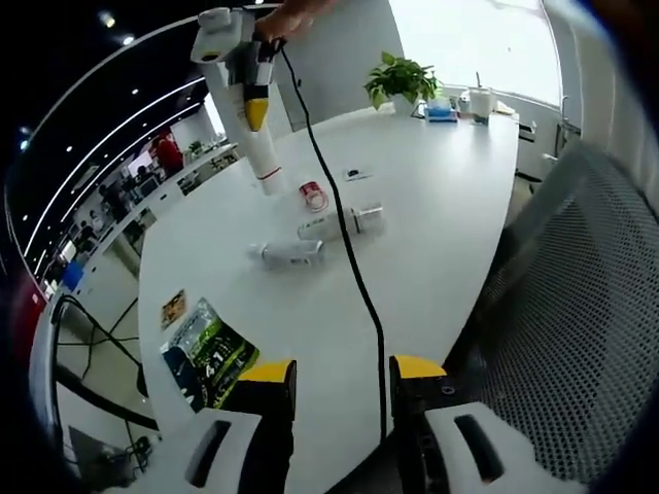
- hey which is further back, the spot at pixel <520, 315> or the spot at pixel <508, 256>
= spot at pixel <508, 256>
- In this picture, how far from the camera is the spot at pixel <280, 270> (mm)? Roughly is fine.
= 286
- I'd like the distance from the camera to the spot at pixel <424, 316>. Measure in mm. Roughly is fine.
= 192
